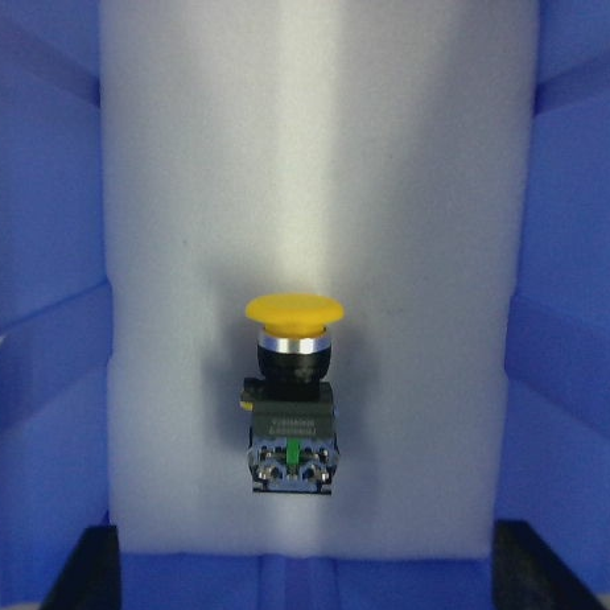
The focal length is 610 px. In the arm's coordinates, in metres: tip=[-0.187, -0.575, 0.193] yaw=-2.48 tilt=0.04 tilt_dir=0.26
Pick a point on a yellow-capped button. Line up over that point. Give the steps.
Yellow-capped button: pixel (291, 316)
Where the gripper would land: (296, 452)
Error right in the picture ~ -0.001 m
Error up in the picture ~ 0.050 m
Picture right, in the arm's axes = (cos(yaw), sin(yaw)) = (cos(-2.48), sin(-2.48)) = (-0.789, -0.614)
Picture up, in the arm's axes = (-sin(yaw), cos(yaw)) = (0.614, -0.789)
Move = error right * picture right + error up * picture up = -0.001 * (-0.789, -0.614) + 0.050 * (0.614, -0.789) = (0.031, -0.039) m
Target = tip + move = (-0.187, -0.575) + (0.031, -0.039) = (-0.156, -0.614) m
Length of the move = sqrt(0.031**2 + (-0.039)**2) = 0.050 m
Lined up before moving (within 0.02 m)? 0.050 >= 0.02, so no
